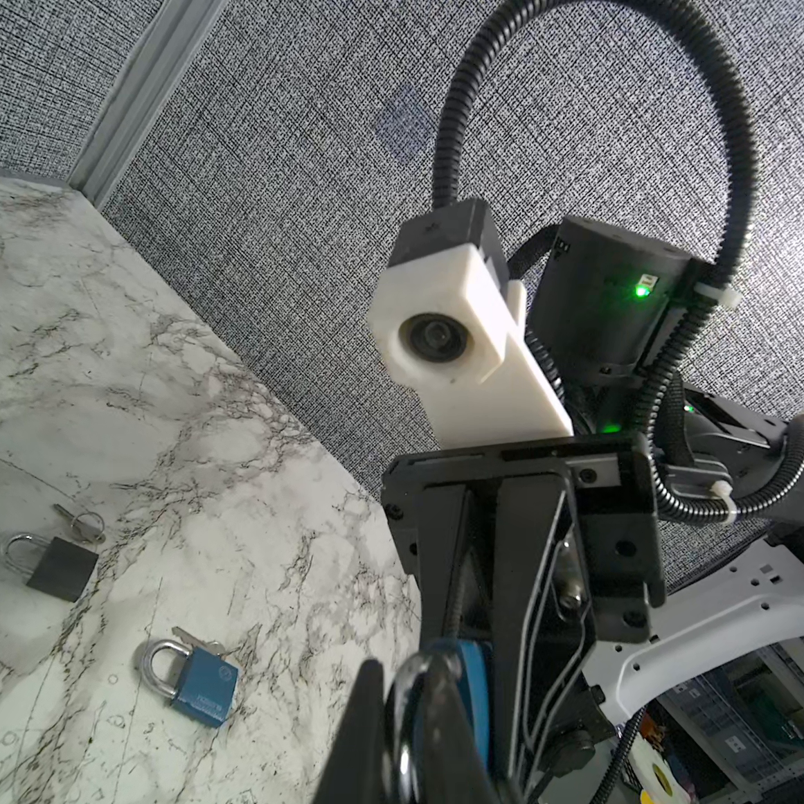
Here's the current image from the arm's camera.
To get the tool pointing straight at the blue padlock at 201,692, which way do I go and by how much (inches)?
4.9 inches to the left and 7.5 inches down, roughly.

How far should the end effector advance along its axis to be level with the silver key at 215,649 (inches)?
Around 6.7 inches forward.

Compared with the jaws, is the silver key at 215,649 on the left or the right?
Left, that's it.

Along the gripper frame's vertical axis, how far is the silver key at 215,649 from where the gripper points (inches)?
The up/down offset of the silver key at 215,649 from the tool axis, in gripper coordinates, is 7.8 inches down.

